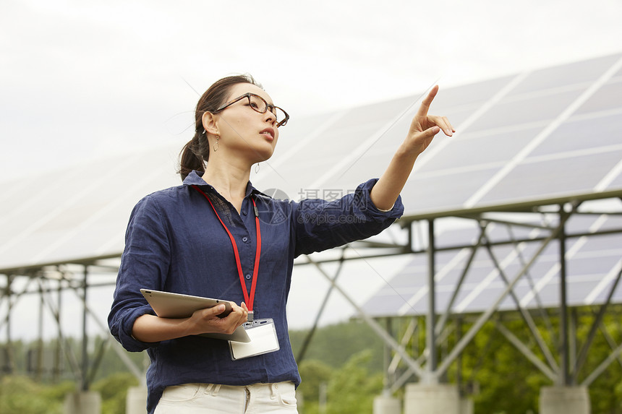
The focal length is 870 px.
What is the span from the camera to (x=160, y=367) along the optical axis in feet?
8.73

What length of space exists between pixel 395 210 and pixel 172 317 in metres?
0.88

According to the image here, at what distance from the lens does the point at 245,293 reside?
8.82 feet

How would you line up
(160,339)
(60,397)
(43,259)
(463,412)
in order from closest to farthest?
(160,339), (43,259), (463,412), (60,397)

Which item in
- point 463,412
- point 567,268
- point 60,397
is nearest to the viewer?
point 567,268

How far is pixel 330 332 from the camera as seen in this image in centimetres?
7325

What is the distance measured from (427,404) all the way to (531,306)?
9.89m

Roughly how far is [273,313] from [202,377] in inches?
12.4

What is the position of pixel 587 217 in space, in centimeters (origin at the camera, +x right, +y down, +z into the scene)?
(608, 24, 1920)

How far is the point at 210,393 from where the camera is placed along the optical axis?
8.52 feet

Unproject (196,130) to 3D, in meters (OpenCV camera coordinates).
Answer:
(-0.42, -0.28, 3.18)

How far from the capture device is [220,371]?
2.61 meters

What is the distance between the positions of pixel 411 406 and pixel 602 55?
19.8ft

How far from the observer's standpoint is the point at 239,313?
2.35 metres

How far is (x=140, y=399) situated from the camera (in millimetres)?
15609

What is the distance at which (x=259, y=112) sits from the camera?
9.76 ft

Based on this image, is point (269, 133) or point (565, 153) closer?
point (269, 133)

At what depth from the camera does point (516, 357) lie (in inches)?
1642

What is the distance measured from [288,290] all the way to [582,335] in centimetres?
3600

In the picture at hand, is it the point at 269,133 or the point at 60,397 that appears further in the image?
the point at 60,397

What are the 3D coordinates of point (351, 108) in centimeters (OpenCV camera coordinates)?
(66, -163, 1438)

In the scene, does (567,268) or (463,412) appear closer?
(567,268)

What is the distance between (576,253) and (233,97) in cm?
1780
